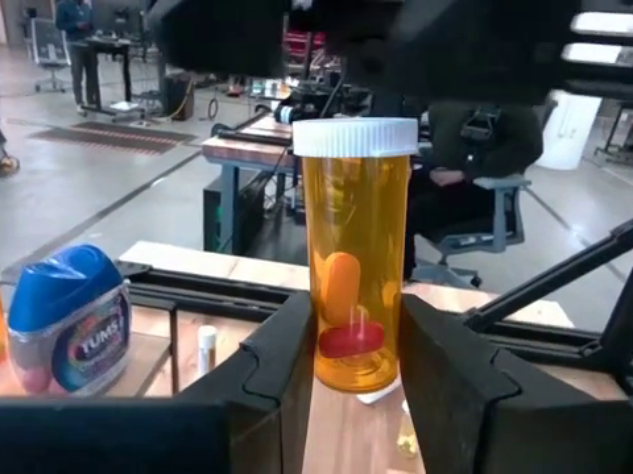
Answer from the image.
From where the picture was taken, the blue bottle seen at (67, 323) is about 24 centimetres away.
From the camera's viewpoint, the farther of the spot at (446, 382) and the orange medicine bottle seen at (354, 250) is the orange medicine bottle seen at (354, 250).
Of the spot at (108, 115) and the spot at (177, 153), the camera is farther from the spot at (108, 115).
The spot at (181, 161) is more remote from the camera than the spot at (380, 244) by 404 centimetres.
